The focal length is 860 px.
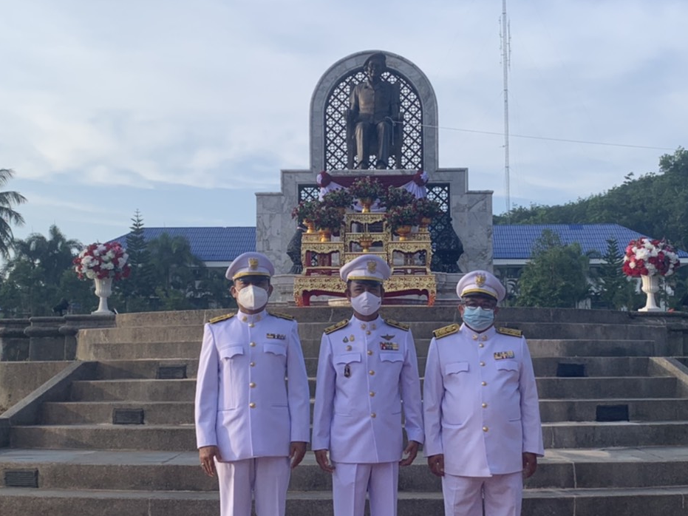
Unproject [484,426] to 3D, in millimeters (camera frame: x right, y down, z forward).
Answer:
(756, 905, 4578)

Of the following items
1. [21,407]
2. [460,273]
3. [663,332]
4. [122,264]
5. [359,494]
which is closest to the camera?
[359,494]

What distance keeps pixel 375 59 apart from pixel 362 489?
1337cm

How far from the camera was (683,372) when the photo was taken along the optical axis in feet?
25.9

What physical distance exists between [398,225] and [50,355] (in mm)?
5277

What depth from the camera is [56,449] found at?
7.14 m

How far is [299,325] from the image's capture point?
9705mm

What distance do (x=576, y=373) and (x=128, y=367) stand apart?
4340 millimetres

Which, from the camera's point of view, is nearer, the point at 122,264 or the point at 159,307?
the point at 122,264

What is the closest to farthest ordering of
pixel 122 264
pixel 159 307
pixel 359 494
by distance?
1. pixel 359 494
2. pixel 122 264
3. pixel 159 307

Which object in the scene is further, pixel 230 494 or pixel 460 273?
pixel 460 273

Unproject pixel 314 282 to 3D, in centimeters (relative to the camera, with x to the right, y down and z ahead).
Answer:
(-41, 35, 1220)

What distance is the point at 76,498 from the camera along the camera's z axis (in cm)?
565

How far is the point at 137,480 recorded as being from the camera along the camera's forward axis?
19.6ft

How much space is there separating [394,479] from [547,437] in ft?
7.95

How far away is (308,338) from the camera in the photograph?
29.8ft

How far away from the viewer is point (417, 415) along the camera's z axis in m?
4.72

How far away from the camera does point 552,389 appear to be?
7561mm

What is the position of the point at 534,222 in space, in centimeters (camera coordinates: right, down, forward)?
(1162, -214, 5206)

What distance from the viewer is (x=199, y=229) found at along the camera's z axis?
4064 centimetres

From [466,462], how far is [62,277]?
28.9 m

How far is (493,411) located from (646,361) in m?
4.24

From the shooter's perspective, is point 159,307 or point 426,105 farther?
point 159,307
